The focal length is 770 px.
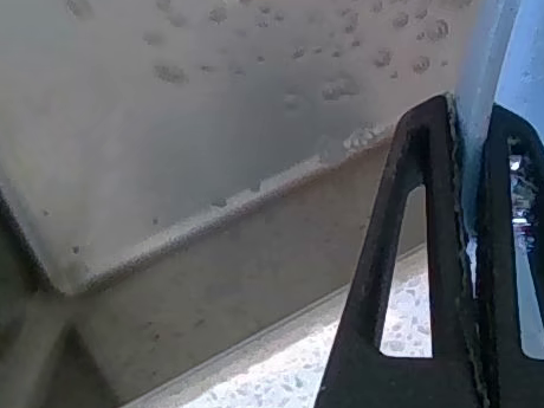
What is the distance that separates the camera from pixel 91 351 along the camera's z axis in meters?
0.380

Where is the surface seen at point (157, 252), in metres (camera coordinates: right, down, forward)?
(-0.067, 0.029, 0.482)

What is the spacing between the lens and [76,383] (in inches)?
13.46

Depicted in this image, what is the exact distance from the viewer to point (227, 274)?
1.346 feet

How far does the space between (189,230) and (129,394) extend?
0.628 ft

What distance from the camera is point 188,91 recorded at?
48.1 centimetres

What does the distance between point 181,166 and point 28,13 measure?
4.87 inches

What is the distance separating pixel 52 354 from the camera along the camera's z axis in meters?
0.393

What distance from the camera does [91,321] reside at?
430 millimetres

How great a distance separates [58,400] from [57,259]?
0.159 metres

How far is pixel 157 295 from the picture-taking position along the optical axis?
422 mm

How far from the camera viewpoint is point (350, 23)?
1.630 ft

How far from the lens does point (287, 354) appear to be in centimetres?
29.5

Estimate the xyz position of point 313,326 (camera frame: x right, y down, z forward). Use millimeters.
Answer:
(17, 46, 295)

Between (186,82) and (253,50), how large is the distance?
0.047 meters

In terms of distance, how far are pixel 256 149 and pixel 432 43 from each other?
0.140 m

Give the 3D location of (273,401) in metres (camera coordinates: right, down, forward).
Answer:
(0.002, 0.074, 0.296)
